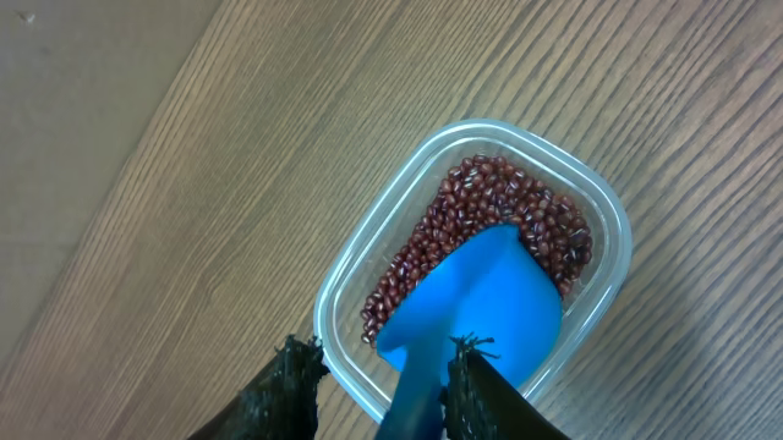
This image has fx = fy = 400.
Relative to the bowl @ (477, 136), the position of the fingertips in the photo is lower.
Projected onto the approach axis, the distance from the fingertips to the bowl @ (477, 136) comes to 129 millimetres.
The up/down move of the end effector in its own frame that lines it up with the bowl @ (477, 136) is 25 millimetres up.
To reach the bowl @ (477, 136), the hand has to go right.
